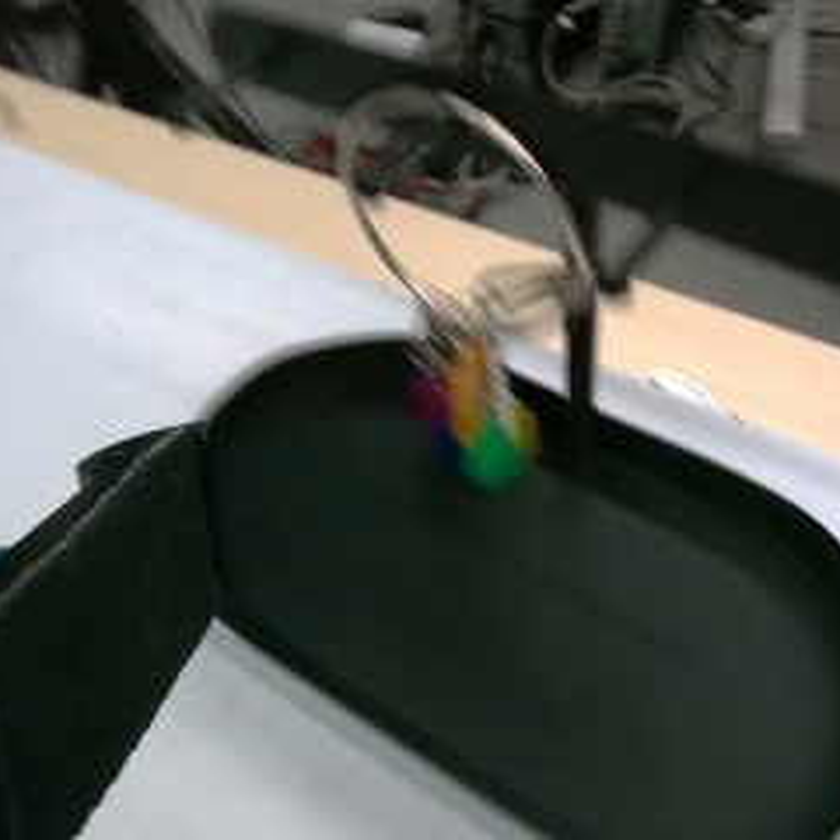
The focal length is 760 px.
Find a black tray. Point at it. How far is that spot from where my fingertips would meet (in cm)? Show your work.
Where the fingertips would meet: pixel (559, 463), depth ~ 11.2 cm
Black tray: pixel (600, 631), depth ~ 30.4 cm
Ahead = object depth - fingertip depth = 30.4 - 11.2 = 19.2 cm
Right of the fingertips ~ 3.1 cm
Down from the fingertips ~ 7.9 cm
Total distance = sqrt(ahead**2 + right**2 + down**2) = sqrt(19.2**2 + 3.1**2 + 7.9**2) = 21.0 cm
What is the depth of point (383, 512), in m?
0.339
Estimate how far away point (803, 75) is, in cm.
157.4
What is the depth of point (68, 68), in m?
1.310
